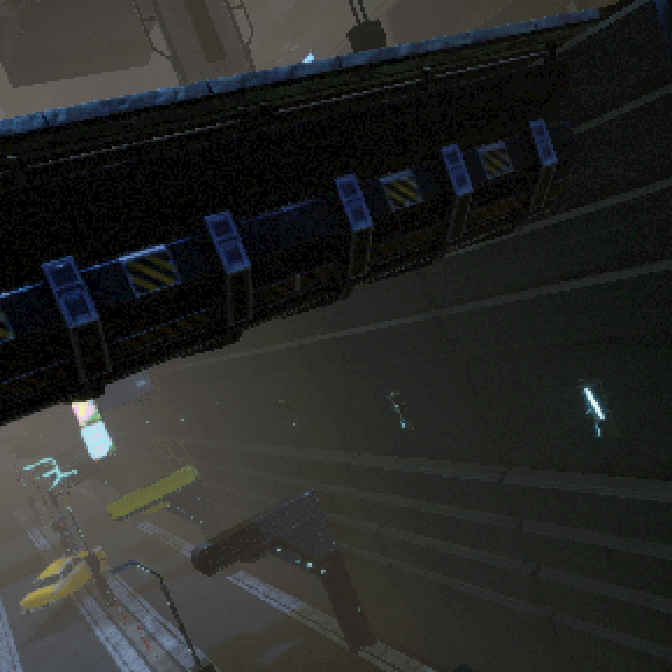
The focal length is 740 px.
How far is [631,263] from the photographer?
9.04 m

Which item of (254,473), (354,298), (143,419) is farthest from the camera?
(143,419)

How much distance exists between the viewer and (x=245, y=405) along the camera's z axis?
2420 cm

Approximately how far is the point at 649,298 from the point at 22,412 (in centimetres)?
686

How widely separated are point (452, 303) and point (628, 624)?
5.94 metres

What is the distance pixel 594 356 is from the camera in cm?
1019

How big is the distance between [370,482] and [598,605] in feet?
22.7

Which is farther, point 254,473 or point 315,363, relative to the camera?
point 254,473

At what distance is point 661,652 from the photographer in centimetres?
1096

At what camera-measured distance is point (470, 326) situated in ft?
39.6

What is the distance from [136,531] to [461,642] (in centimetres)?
3343

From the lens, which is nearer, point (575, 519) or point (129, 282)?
point (129, 282)

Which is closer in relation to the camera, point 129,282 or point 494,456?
point 129,282

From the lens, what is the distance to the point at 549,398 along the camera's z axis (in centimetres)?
1134

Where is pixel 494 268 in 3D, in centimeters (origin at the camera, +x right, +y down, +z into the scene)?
(244, -101, 1104)

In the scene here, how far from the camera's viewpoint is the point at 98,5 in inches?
1212

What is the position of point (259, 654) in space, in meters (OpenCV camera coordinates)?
(-2.27, 10.09, 23.89)

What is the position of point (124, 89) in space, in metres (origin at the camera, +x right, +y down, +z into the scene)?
(-16.05, -19.21, 61.48)

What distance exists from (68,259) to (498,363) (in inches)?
306

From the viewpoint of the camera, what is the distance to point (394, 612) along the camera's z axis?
792 inches

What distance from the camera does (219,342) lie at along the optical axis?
7641mm

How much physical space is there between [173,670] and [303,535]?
840 cm

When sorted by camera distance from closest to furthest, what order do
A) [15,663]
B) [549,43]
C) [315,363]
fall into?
[549,43]
[315,363]
[15,663]
